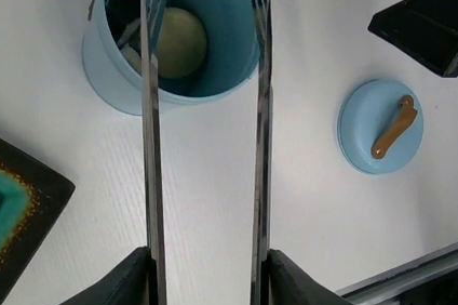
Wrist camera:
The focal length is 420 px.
The separation between the fingertips and the lunch box at pixel (x=172, y=31) measures 0.250m.
The dark square tray at pixel (x=10, y=199) lies roughly 0.267m from the fingertips.
